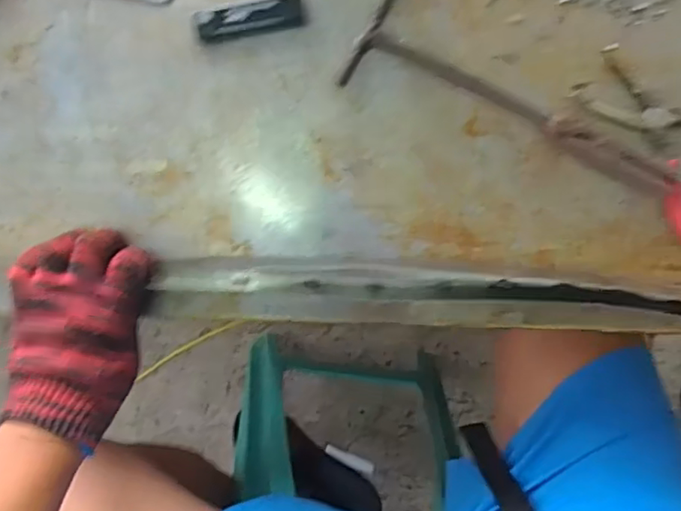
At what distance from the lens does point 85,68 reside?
41.5 cm

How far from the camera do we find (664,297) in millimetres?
424

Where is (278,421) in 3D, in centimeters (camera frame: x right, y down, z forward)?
(-8.8, 22.5, 79.5)

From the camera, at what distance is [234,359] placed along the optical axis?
122.1 cm

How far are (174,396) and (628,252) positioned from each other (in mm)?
979

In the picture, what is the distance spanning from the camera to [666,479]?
501 millimetres

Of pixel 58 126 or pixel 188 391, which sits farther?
pixel 188 391

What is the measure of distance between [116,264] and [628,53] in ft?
1.19

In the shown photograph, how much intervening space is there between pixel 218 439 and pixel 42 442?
891 millimetres

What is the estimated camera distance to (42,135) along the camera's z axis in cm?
41.8

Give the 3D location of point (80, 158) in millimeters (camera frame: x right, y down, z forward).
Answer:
(-196, -73, 418)

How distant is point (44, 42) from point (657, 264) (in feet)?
1.50

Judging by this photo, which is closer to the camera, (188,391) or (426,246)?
(426,246)

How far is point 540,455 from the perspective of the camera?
1.703 feet

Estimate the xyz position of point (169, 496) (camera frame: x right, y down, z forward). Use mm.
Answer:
(-165, 230, 542)

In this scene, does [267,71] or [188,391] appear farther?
[188,391]

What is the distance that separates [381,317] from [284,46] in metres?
0.20

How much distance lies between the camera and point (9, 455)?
0.33 metres

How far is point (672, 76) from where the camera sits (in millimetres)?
424

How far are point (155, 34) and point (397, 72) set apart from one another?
0.578 feet

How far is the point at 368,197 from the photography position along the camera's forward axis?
0.43m
